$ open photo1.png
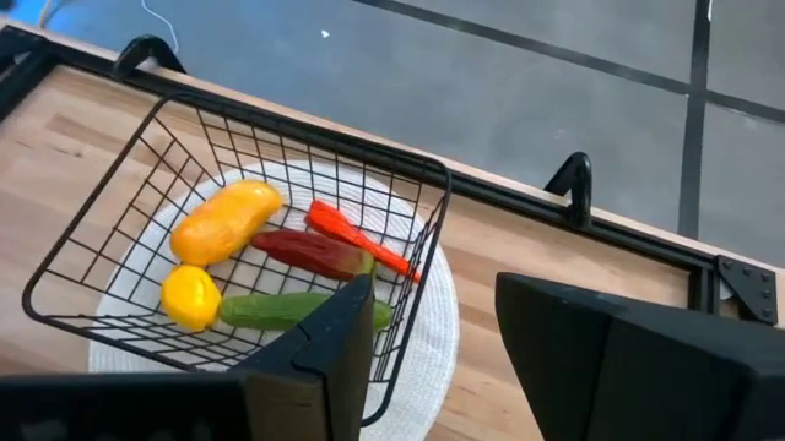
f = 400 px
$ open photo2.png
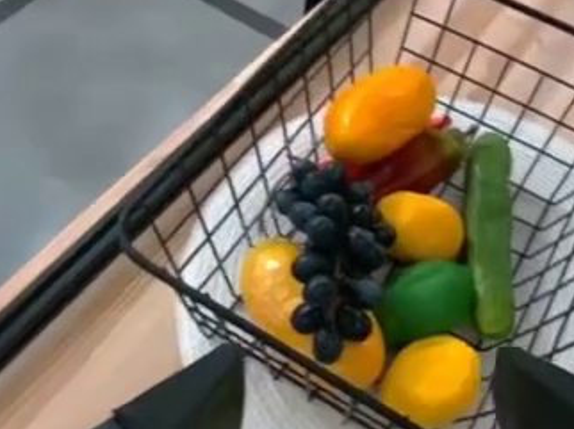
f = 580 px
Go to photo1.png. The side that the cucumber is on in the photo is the left.
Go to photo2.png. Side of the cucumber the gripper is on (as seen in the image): left
